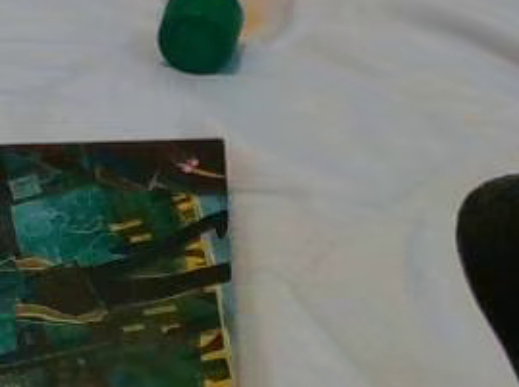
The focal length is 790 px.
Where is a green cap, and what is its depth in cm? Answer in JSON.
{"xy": [203, 18], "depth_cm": 27.3}
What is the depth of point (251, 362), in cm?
18.9
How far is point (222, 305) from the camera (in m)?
0.194
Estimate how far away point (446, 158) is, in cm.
23.7
